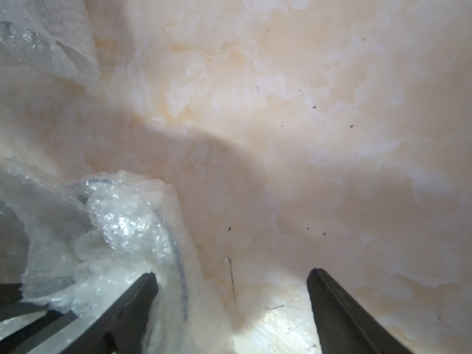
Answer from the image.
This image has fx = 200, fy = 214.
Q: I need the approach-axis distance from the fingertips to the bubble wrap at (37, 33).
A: 12.5 centimetres from the fingertips.
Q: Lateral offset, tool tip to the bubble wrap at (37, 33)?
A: 16.1 centimetres left, approximately.
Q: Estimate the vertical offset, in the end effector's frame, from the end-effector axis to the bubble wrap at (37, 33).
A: Move 10.9 centimetres up.
